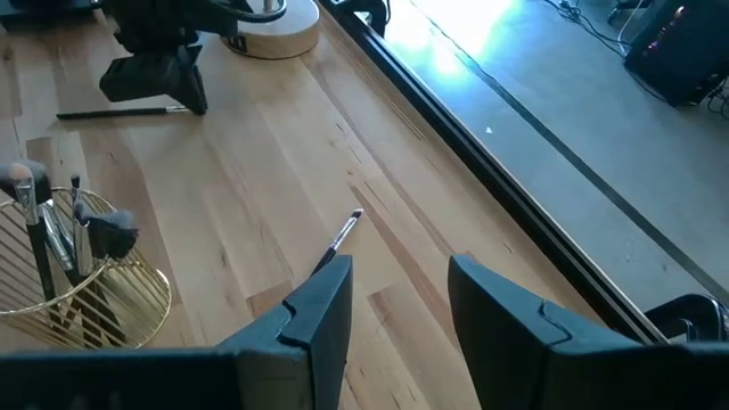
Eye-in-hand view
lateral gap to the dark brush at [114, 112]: Left 291 millimetres
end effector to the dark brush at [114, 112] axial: 314 millimetres
